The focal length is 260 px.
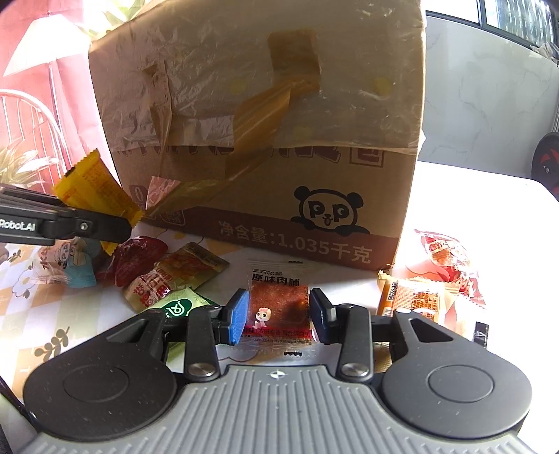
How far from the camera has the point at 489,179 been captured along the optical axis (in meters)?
0.30

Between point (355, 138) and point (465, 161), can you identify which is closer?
point (355, 138)

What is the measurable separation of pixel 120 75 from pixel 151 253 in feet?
0.55

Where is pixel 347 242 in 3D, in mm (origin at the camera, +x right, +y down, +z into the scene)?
(49, 8, 182)

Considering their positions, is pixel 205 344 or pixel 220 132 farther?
pixel 220 132

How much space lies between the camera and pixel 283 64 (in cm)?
12.5

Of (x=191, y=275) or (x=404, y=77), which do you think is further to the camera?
(x=191, y=275)

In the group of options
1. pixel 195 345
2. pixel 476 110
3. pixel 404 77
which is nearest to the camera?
pixel 195 345

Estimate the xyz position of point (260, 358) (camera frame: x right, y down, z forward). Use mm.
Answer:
(-10, 75, 142)

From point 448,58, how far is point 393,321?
151.6 cm

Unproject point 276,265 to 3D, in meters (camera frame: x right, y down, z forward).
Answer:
(-0.001, 0.027, 0.207)

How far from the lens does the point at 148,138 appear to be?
0.20m

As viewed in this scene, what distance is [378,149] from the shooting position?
0.14m

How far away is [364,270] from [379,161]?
8.8cm

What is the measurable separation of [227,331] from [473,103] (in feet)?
5.29

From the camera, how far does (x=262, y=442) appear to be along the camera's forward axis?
3.5cm

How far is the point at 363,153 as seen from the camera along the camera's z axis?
0.464 ft

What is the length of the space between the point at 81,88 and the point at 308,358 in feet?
2.19

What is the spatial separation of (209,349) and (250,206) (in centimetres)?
14.2

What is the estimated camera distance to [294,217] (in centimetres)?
18.8

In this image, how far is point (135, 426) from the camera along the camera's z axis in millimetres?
34

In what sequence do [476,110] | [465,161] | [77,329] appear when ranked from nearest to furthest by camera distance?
1. [77,329]
2. [476,110]
3. [465,161]

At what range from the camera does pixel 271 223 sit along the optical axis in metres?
0.20
